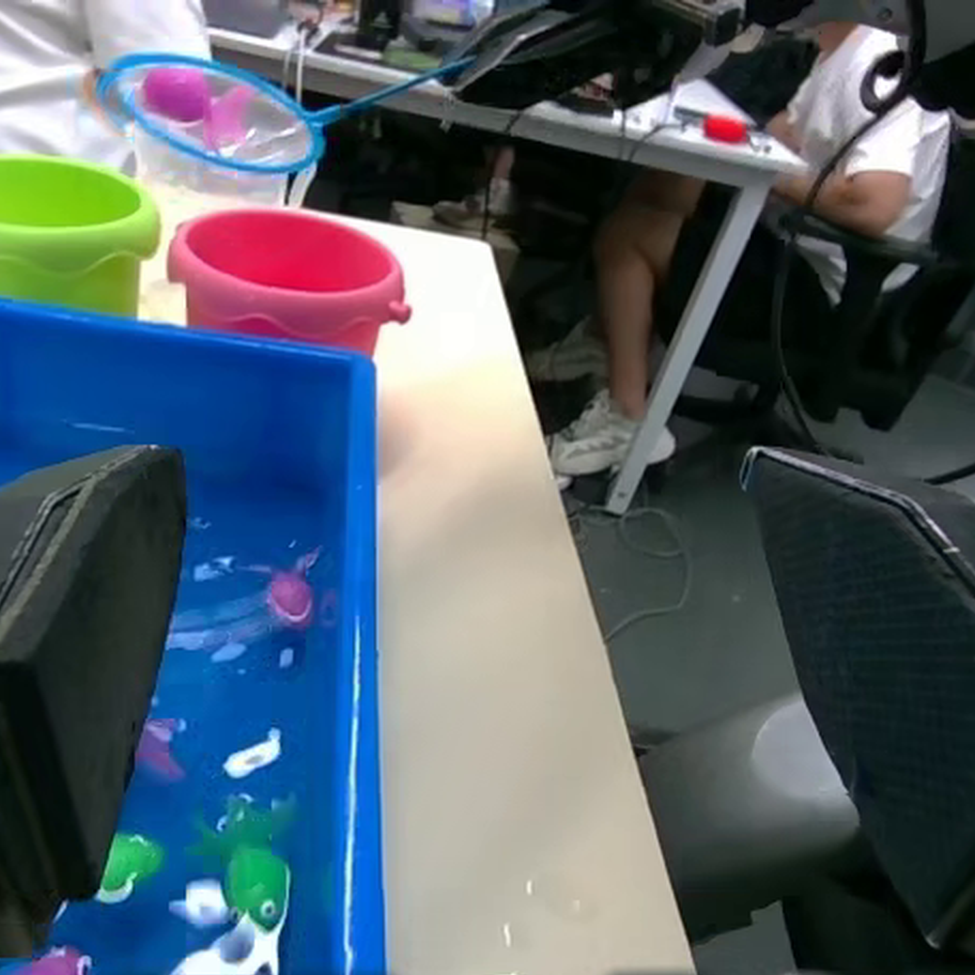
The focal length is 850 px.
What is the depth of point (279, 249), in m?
0.47
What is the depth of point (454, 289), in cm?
65.6
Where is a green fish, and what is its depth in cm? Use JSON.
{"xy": [259, 875], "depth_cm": 23.7}
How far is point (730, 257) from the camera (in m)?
1.35
